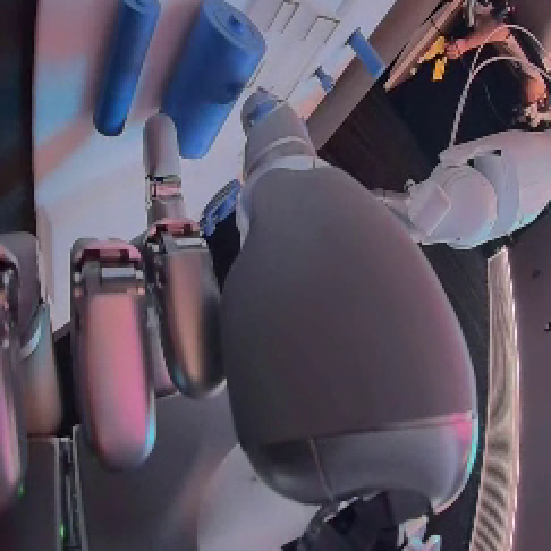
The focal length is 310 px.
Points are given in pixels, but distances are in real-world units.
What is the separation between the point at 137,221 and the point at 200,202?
4.28 inches

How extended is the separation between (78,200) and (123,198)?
4.3cm

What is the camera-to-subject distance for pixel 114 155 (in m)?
0.143

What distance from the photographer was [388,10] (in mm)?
311

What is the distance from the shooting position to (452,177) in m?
0.351

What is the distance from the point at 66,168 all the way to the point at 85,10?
0.071 metres

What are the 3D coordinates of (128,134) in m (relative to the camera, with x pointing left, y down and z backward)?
(0.076, -0.057, -0.138)

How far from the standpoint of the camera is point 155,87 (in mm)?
126

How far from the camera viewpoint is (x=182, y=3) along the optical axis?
0.097 m

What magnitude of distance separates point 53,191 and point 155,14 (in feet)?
0.307

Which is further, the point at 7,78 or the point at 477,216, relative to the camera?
the point at 477,216

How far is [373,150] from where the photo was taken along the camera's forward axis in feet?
6.189

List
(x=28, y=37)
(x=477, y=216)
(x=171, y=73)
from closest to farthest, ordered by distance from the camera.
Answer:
(x=28, y=37), (x=171, y=73), (x=477, y=216)

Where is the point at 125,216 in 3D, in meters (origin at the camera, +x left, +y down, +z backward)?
(0.113, -0.033, -0.210)

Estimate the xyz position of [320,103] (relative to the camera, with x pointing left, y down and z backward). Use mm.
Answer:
(-70, -197, -413)

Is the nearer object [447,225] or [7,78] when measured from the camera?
[7,78]

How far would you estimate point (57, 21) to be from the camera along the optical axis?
0.063 m

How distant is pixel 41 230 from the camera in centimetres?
13.3

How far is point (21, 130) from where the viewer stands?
84 millimetres

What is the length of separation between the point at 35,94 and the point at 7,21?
2.6 cm

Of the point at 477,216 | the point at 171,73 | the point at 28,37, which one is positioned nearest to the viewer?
the point at 28,37

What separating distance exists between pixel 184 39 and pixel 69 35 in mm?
57
